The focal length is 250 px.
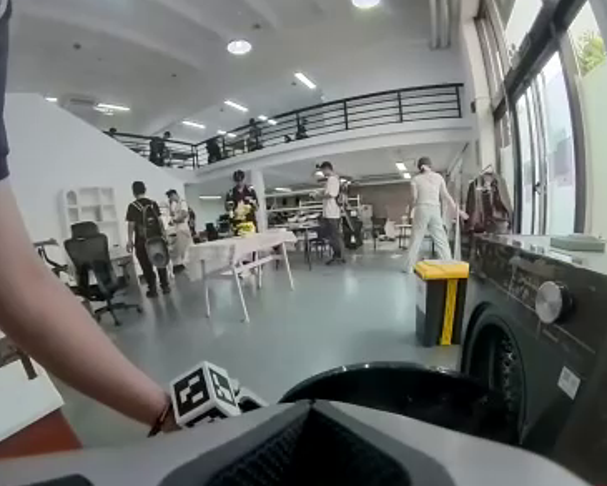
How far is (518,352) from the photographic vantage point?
0.375 meters

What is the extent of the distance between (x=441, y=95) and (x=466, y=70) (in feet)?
2.702

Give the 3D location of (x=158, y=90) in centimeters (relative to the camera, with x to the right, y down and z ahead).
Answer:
(-399.1, -433.1, 609.7)

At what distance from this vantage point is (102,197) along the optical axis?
413.8 cm

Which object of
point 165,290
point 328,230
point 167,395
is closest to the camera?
point 167,395

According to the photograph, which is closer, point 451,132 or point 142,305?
point 142,305

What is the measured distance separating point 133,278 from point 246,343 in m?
3.293

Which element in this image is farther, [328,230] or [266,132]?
[266,132]

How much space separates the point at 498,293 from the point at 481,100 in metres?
4.849

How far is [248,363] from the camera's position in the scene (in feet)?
5.323

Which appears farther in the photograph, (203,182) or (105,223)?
(203,182)

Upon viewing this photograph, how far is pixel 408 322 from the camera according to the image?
2.008 meters

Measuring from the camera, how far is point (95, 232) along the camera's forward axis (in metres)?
2.365

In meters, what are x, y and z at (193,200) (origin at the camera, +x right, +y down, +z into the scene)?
(-3.070, -1.239, 6.821)

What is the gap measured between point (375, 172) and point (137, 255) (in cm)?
546.3

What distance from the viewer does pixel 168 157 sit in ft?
20.980

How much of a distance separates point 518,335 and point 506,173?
421.6cm

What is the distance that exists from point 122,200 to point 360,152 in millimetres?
5257

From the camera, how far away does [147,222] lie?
3.536 metres

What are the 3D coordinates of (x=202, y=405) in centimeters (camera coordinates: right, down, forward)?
(-12.8, 19.6, 25.9)

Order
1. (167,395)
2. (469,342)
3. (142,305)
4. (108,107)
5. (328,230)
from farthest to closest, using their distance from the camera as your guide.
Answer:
(108,107) > (328,230) > (142,305) > (469,342) > (167,395)

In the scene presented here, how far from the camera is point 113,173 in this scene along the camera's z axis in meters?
4.424

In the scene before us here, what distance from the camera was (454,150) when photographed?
209.51 inches
